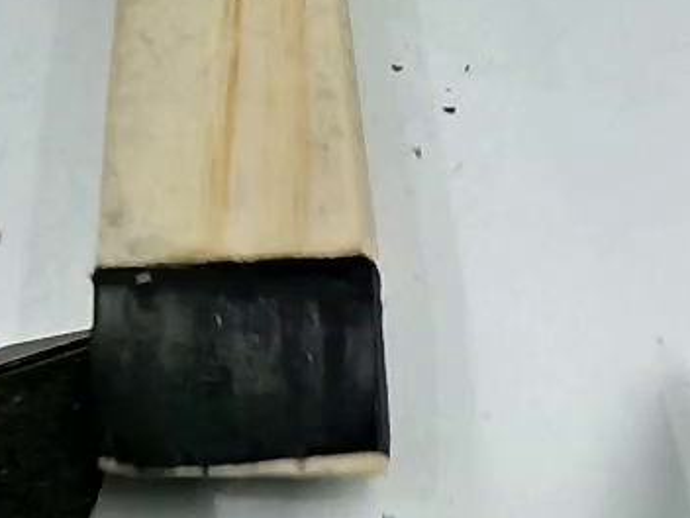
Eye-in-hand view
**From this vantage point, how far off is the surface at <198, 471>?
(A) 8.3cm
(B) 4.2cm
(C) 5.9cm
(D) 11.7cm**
(A)

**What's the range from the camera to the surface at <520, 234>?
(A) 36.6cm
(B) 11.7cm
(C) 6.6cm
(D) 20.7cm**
(B)

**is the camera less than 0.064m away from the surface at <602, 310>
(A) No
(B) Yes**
(A)

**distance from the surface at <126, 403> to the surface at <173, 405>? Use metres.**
0.007m

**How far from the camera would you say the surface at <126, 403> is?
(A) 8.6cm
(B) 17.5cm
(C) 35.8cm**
(A)

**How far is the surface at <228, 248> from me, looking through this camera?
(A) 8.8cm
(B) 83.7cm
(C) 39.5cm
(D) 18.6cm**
(A)

